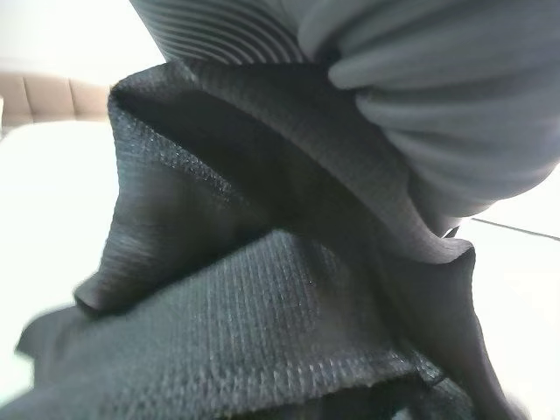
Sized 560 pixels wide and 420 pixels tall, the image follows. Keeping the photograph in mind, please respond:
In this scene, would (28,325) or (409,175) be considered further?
(28,325)

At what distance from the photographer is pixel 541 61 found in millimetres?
43

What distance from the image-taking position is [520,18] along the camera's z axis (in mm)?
39

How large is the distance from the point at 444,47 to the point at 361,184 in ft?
0.093

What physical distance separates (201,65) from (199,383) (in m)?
0.075

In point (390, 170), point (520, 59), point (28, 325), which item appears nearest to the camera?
point (520, 59)

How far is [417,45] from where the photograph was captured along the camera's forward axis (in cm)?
4.6

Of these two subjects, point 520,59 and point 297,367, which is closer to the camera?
point 520,59

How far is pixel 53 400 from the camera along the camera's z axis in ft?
0.218

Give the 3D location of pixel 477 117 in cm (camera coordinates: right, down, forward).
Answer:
(3.6, -2.0, 5.1)

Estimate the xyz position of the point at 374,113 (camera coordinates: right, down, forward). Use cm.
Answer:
(1.9, -2.4, 5.9)

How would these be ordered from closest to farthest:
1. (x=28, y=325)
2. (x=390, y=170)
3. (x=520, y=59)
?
(x=520, y=59)
(x=390, y=170)
(x=28, y=325)

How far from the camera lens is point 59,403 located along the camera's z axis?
6.6 centimetres

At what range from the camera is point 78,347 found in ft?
0.269

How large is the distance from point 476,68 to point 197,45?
6.0 cm

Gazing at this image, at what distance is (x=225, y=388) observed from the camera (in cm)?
6.2

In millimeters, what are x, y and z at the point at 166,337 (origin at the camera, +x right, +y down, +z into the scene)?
(-32, 30, 74)

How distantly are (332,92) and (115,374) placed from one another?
0.287 feet

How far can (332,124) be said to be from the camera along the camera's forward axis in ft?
0.209

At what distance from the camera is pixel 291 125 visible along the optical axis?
6.4 centimetres

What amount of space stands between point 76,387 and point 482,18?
0.364ft

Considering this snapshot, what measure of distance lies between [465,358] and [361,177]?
5.4cm
